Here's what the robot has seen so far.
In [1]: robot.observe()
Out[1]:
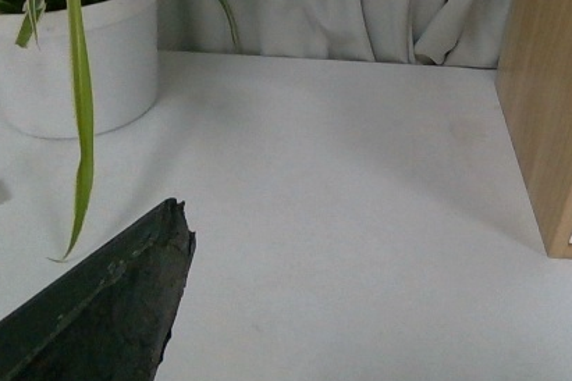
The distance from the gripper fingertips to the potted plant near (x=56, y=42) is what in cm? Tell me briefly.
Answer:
Approximately 43.2cm.
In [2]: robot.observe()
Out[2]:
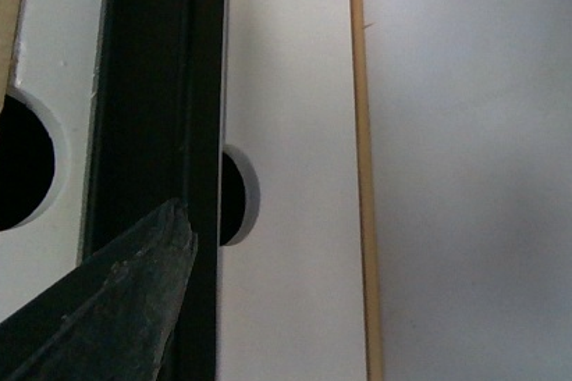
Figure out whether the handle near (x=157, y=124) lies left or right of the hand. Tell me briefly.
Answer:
I'd say left.
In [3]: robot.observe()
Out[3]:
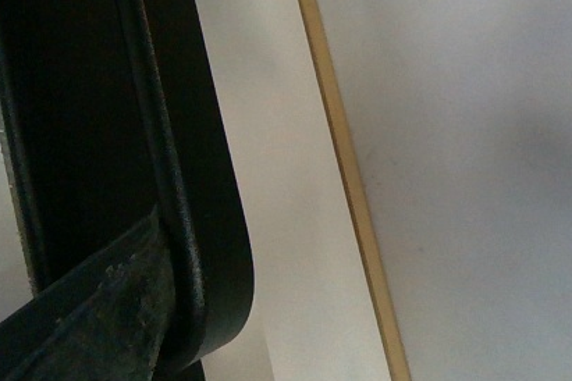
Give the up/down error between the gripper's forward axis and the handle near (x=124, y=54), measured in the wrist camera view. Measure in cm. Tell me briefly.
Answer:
Move 3.3cm up.
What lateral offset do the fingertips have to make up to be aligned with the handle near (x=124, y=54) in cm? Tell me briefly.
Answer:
4.8cm left to line up with the handle near (x=124, y=54).
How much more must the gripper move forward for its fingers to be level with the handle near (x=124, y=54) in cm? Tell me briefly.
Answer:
Roughly 0.7cm.
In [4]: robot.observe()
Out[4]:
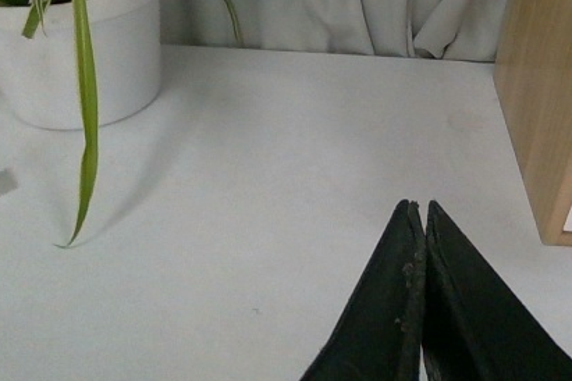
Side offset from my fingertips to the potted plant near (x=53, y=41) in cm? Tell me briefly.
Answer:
26.2cm left, approximately.
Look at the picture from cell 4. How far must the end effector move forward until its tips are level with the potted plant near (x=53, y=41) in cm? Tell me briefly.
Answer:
35.0cm from the fingertips.
